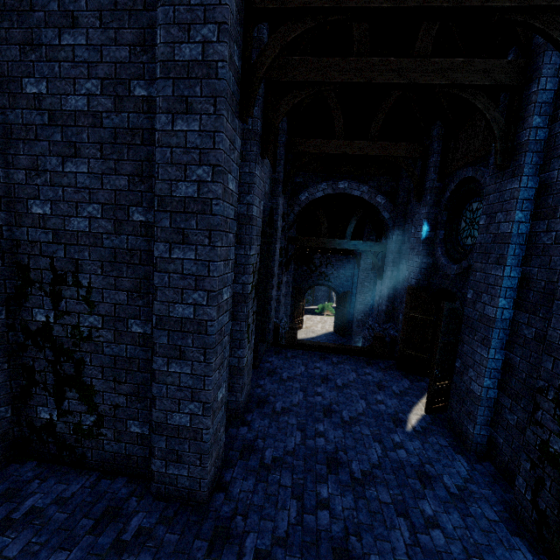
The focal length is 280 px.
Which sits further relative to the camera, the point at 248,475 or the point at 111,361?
the point at 248,475

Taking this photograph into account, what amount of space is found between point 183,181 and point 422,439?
6.34 meters

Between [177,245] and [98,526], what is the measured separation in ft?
12.0

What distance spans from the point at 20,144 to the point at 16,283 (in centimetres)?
194

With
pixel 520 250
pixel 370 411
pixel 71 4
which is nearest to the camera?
pixel 71 4

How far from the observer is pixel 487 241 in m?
5.31

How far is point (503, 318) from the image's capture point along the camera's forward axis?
492 cm

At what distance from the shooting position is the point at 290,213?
11.9 metres

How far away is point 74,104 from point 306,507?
632 centimetres

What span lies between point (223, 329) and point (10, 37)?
471 cm

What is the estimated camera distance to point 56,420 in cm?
431

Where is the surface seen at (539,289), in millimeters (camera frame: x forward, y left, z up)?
(4379, -4057, -144)

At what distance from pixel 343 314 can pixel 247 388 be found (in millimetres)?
15556

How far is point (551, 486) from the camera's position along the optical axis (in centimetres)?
356

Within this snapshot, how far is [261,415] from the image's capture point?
236 inches

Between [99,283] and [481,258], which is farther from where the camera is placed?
[481,258]

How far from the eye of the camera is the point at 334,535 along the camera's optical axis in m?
3.63

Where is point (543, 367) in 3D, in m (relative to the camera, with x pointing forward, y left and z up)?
(3.84, -3.61, -1.20)

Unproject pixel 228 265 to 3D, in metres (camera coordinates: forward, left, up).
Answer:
(3.92, 0.72, 0.20)

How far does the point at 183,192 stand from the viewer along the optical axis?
3344 mm

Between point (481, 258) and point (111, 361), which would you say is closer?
point (111, 361)

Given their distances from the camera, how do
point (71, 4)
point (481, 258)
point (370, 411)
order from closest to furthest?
point (71, 4) < point (481, 258) < point (370, 411)

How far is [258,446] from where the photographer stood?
507 centimetres
